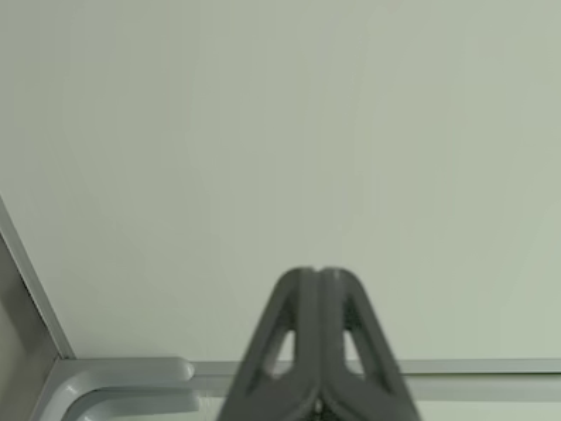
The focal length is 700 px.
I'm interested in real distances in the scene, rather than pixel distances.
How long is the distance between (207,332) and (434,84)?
1.351 feet

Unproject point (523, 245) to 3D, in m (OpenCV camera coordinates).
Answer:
(0.254, 0.036, 0.710)

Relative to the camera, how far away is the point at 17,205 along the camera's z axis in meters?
0.76

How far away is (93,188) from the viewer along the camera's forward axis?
2.395 feet

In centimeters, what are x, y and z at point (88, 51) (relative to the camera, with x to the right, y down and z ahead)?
(-17.3, -14.4, 64.2)

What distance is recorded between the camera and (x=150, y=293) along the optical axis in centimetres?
81.1

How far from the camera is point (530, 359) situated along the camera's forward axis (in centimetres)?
80.7

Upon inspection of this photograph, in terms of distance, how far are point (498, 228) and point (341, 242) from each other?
162mm

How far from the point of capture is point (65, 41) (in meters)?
0.64

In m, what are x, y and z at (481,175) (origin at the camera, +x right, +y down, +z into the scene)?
(0.196, -0.033, 0.667)

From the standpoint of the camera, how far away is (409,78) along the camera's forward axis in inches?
24.38

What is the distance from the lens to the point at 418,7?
1.910 feet

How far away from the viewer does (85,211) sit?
75.0cm

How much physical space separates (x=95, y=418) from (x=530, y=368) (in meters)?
0.57

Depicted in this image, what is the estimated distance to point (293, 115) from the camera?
2.151 ft

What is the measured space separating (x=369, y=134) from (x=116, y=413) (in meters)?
0.54
